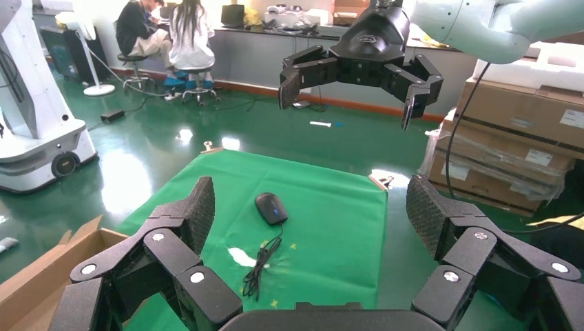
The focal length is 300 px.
Width of the mouse please.

About 5.8 cm.

Say the depth of the box located at (534, 116).

About 155.5 cm.

How far away does the mouse sit from the point where this was shot?

About 72.4 cm.

Checking: how far is the mouse located at (268, 203) from the box located at (534, 116)?

About 160.1 cm.

